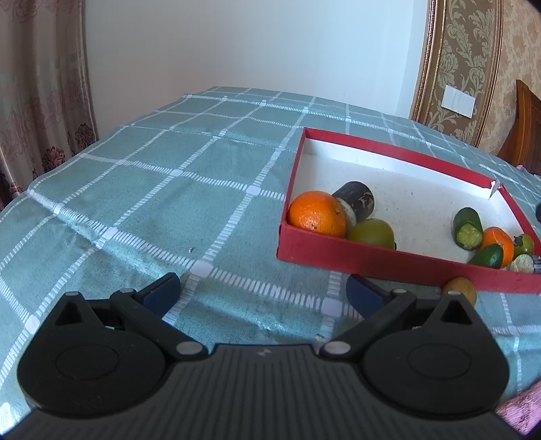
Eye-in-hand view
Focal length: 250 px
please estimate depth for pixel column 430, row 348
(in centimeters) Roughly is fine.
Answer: Approximately 5 cm
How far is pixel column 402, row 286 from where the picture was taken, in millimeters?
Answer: Approximately 157 mm
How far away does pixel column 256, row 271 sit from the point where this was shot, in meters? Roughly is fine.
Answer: Approximately 0.17 m
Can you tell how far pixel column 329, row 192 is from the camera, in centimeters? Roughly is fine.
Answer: Approximately 24 cm
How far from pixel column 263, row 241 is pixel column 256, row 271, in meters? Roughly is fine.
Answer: Approximately 0.03 m
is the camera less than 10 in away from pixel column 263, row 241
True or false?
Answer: True
